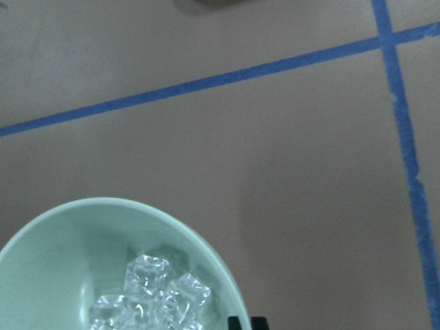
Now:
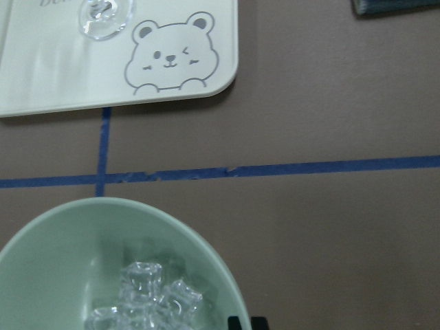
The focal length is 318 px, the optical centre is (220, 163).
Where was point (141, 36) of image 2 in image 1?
out of view
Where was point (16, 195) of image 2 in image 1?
[261, 85]
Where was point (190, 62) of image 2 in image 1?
out of view
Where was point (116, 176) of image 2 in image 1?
[411, 32]
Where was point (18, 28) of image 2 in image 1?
out of view
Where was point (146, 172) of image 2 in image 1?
out of view
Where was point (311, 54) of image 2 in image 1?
out of view
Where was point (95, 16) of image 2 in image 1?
out of view
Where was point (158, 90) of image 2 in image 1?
out of view
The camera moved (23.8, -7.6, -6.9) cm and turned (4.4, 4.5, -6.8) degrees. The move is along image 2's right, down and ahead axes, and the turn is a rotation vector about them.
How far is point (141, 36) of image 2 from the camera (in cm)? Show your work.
Same point in image 1: out of view, so can't triangulate
Depth by eye ≈ 35.6 cm
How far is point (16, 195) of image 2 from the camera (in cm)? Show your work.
Same point in image 1: (261, 85)
Lens distortion: small
Corrected for the turn = (261, 85) rotated by (-4.4, -4.5, 6.8) degrees = (243, 115)
Disparity in x = 243 - 16 = 227 px
Pixels from centre = 243 - 220 = 23 px
Depth = (focal length · move right - pixels from centre · move ahead) / disparity = (318 · 23.8 - 23 · (-6.9)) / 227 = (7568.4 - (-158.7)) / 227 = 7727.1 / 227 = 34.0 cm
